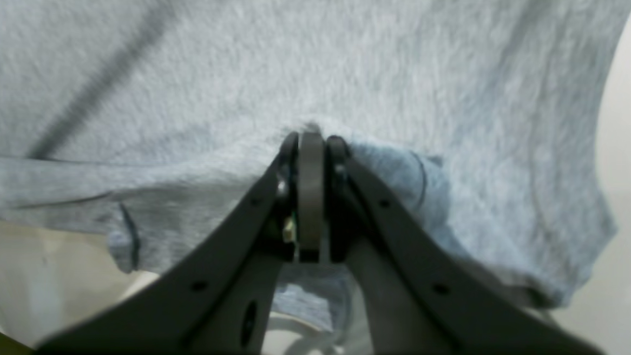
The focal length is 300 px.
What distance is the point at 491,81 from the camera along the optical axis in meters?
0.13

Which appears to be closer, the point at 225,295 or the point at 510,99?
the point at 225,295

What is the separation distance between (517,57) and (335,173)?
0.362ft

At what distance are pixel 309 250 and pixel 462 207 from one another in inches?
3.26

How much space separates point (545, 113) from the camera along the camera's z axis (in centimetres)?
13.1

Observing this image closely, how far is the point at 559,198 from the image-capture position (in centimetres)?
13.1

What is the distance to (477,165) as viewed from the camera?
0.14 meters

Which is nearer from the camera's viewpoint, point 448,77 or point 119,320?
point 119,320

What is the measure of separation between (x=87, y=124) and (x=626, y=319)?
343 mm

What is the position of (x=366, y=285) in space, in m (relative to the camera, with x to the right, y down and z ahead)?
(0.014, 0.031, 0.083)

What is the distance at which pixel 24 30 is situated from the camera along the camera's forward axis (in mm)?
184

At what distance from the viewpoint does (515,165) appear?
0.434ft

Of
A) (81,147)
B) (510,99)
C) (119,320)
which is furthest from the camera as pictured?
(81,147)

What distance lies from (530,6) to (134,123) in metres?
0.22

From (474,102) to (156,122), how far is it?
0.17m

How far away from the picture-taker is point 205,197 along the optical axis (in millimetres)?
154

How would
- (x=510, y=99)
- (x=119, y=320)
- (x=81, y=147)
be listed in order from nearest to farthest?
(x=119, y=320), (x=510, y=99), (x=81, y=147)

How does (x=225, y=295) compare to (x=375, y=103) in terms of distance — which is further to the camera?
(x=375, y=103)

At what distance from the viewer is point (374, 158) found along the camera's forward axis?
138 mm

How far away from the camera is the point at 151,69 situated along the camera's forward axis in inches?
6.96

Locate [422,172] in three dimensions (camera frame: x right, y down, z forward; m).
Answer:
(0.050, -0.002, 0.137)

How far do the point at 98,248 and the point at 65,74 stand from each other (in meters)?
0.12

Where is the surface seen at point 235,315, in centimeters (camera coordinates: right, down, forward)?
(-1.7, 2.9, 6.2)
